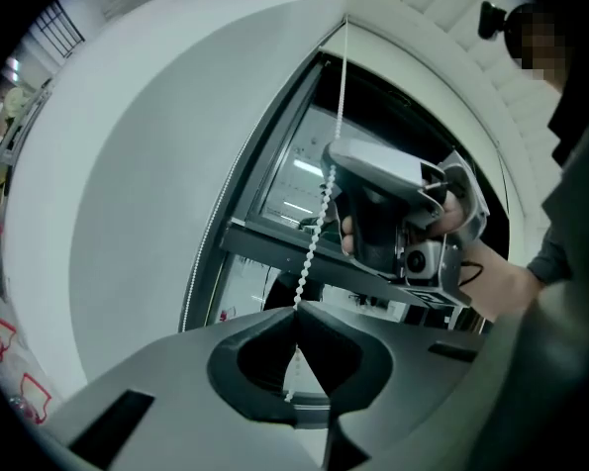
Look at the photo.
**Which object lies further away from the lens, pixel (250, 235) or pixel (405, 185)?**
Farther: pixel (250, 235)

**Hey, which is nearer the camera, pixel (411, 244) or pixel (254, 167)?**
Pixel (411, 244) is closer to the camera.

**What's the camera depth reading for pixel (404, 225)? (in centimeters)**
The camera is 12.5 cm from pixel (404, 225).

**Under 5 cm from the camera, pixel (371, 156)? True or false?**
false

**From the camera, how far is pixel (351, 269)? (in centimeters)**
About 37.3 cm.

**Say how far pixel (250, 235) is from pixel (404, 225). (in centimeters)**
About 29.8 cm, straight-line.

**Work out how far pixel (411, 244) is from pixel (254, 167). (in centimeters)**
About 33.9 cm apart.

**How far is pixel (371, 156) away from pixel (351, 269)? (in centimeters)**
32.9 cm

